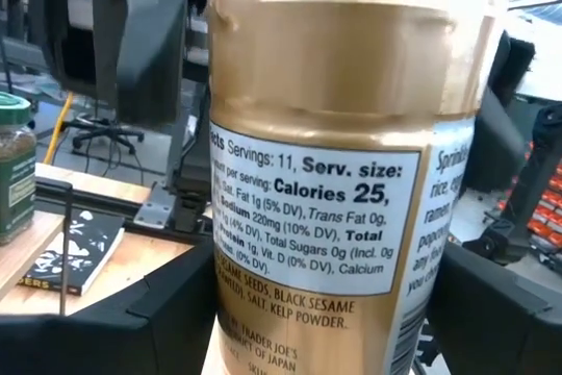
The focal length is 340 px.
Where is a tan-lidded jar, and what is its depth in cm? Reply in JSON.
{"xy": [349, 78], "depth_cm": 5.3}
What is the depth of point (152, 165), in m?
2.625
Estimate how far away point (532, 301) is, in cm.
6.2
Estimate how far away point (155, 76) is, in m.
0.068
